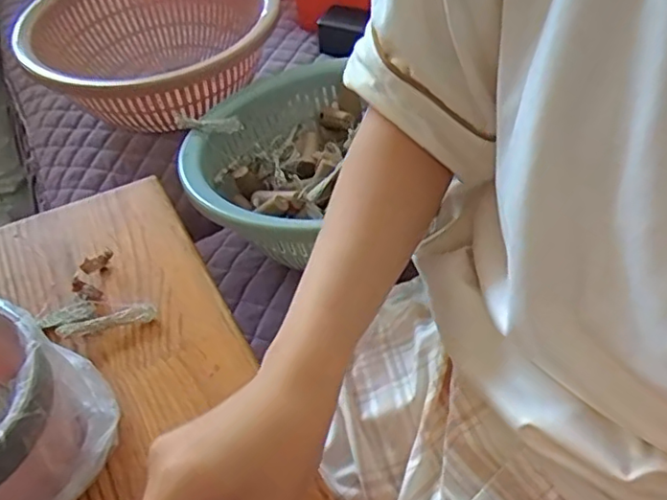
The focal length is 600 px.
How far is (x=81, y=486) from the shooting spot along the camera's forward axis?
13.09 inches

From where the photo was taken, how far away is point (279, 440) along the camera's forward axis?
0.890ft

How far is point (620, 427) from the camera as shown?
0.908ft

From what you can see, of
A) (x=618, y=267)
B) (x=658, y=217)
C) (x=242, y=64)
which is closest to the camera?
(x=658, y=217)

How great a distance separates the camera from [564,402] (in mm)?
287

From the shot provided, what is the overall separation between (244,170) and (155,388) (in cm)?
24.5

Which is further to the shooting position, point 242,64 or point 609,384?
point 242,64

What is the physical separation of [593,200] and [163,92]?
0.475 m

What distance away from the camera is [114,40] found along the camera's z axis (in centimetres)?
77.6

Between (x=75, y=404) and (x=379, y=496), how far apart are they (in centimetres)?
18.2

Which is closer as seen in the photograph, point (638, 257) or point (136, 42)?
point (638, 257)

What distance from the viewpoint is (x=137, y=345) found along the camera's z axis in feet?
1.350

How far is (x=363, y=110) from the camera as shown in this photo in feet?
2.135

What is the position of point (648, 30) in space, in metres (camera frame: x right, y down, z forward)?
(0.104, -0.073, 0.199)

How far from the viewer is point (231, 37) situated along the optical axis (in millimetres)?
861

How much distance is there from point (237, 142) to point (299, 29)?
1.020 ft

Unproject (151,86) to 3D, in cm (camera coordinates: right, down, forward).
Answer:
(-17.5, -15.7, 58.4)

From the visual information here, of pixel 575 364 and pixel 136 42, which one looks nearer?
pixel 575 364

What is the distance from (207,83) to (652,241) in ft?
1.646

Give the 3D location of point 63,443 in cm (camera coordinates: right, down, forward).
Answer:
(-14.4, 10.4, 32.5)

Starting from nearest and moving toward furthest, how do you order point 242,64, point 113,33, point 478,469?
point 478,469
point 242,64
point 113,33

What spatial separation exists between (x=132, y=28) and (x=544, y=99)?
68.6 cm

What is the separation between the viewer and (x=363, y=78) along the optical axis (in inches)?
14.53
